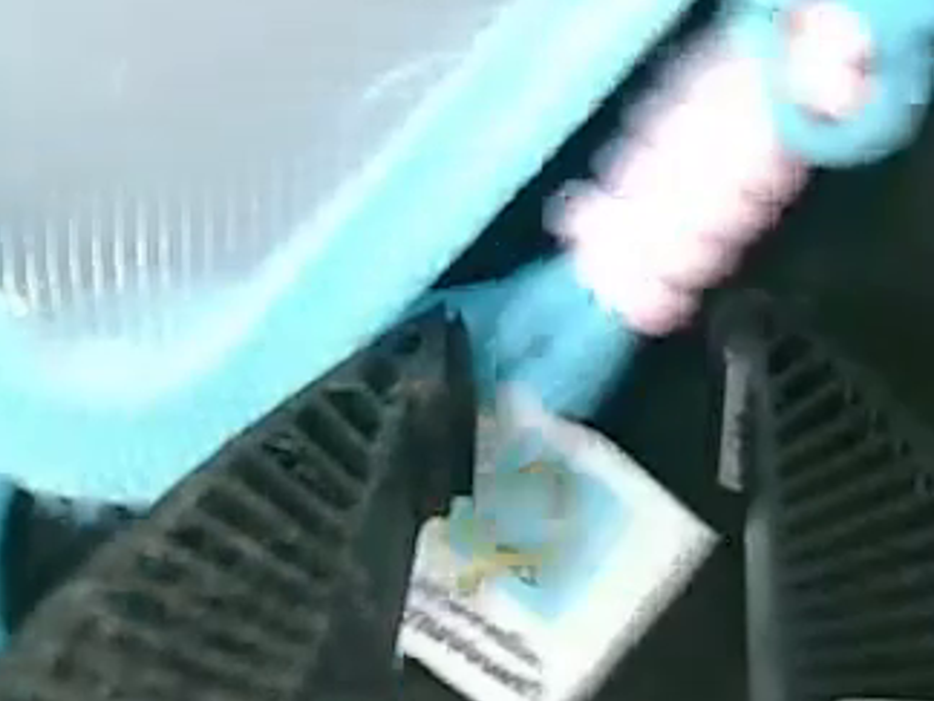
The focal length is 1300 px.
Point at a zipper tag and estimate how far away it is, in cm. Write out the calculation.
Position in the image: (534, 595)
Edge pixels: (453, 687), (619, 448)
Apparent span = sqrt((619 - 453)**2 + (687 - 448)**2) = 291 px
Real span ~ 3.1 cm
Distance = focal length * real span / apparent span = 1300 * 3.1 / 291 = 13.8 cm
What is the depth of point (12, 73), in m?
0.14
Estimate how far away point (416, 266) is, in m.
0.13
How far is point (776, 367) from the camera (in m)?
0.12
